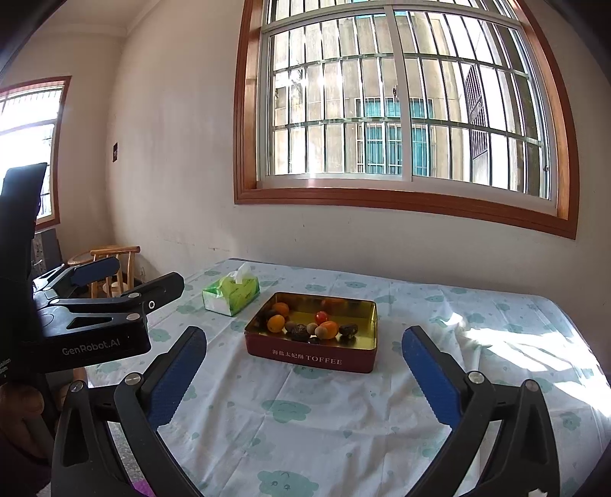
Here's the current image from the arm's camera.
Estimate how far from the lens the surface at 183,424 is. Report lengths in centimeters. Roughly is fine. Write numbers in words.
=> twenty-four centimetres
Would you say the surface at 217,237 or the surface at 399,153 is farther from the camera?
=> the surface at 217,237
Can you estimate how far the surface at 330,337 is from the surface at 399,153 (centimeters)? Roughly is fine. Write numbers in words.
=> eighty-four centimetres
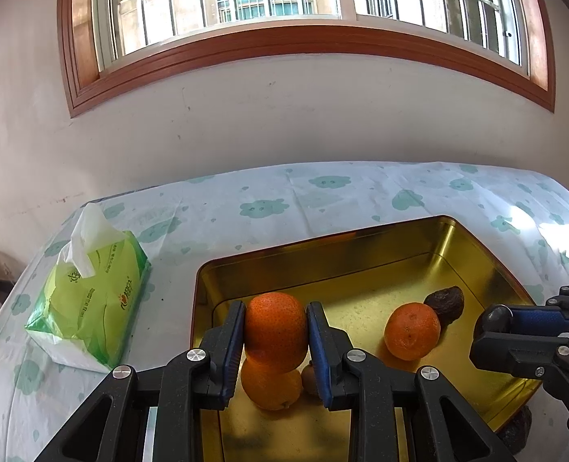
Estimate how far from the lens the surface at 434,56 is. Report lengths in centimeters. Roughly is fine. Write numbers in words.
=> thirty-nine centimetres
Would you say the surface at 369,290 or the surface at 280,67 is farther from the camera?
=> the surface at 280,67
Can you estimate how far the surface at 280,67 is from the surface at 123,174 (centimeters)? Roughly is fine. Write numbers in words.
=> forty-nine centimetres
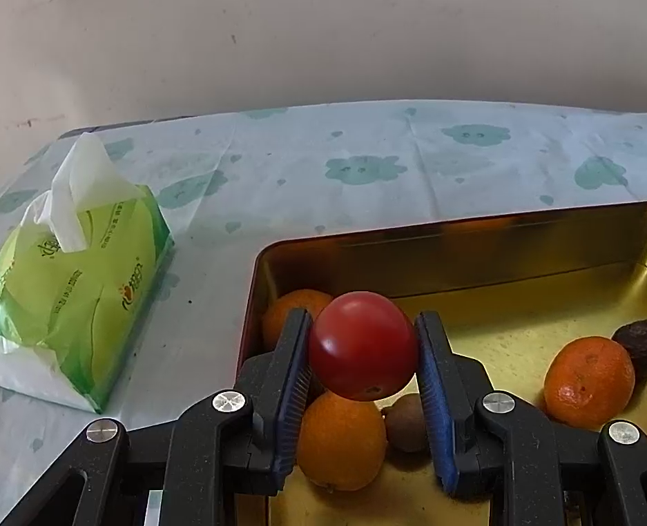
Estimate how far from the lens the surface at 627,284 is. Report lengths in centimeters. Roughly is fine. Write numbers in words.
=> twenty-one centimetres
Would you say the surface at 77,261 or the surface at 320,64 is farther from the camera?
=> the surface at 320,64
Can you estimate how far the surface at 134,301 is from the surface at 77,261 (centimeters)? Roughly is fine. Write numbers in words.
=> four centimetres
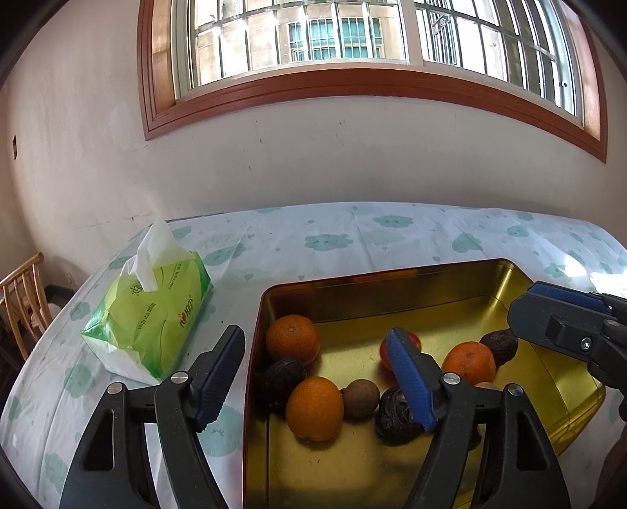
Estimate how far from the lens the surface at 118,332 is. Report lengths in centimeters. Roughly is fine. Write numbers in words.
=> thirteen centimetres
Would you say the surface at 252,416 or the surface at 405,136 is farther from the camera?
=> the surface at 405,136
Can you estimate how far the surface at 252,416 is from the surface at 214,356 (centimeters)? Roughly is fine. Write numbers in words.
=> five centimetres
